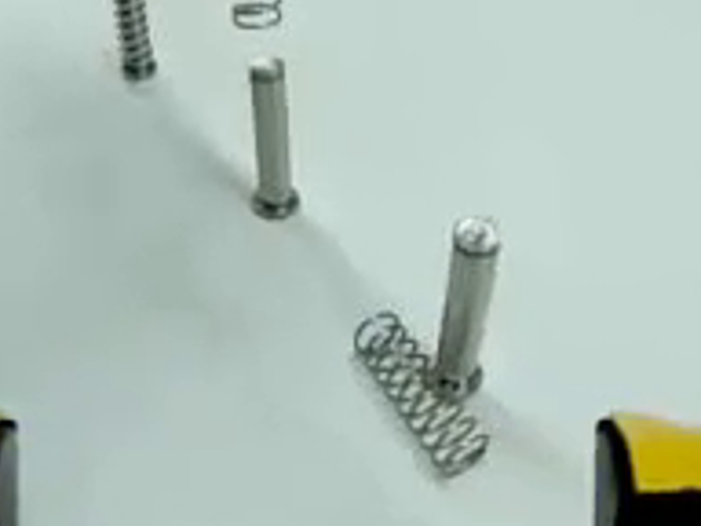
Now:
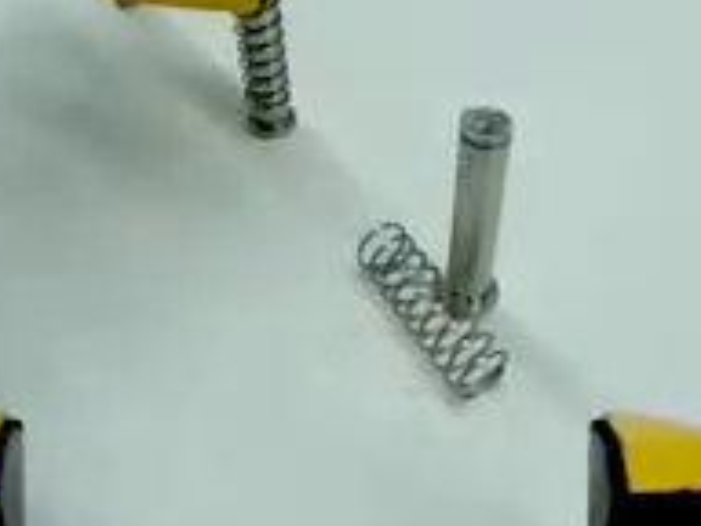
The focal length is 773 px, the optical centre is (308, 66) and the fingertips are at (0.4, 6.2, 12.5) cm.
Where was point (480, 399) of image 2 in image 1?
[463, 477]
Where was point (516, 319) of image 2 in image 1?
[499, 402]
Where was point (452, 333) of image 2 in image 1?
[439, 416]
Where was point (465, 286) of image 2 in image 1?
[452, 373]
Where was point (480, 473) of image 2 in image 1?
out of view
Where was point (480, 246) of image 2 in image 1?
[467, 339]
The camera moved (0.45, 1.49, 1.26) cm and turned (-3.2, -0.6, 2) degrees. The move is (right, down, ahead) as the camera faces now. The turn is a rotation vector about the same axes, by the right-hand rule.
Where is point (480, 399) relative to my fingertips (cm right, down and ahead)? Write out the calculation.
Match in image 1: (463, 477)
Lens distortion: too large to triangulate
Estimated depth: about 16.6 cm
Right of the camera: about 4.0 cm
Down from the camera: about 7.8 cm
From the fingertips = (right, down, depth) - fingertips = (4.0, 7.8, 16.6) - (0.4, 6.2, 12.5) = (3.6, 1.6, 4.1) cm
Would the fingertips close on that exact spot? no
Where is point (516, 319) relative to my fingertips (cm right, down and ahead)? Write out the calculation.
Match in image 1: (499, 402)
Lens distortion: too large to triangulate
Estimated depth: about 18.4 cm
Right of the camera: about 5.3 cm
Down from the camera: about 6.4 cm
From the fingertips = (right, down, depth) - fingertips = (5.3, 6.4, 18.4) - (0.4, 6.2, 12.5) = (4.9, 0.2, 5.9) cm
Would the fingertips close on that exact spot? no
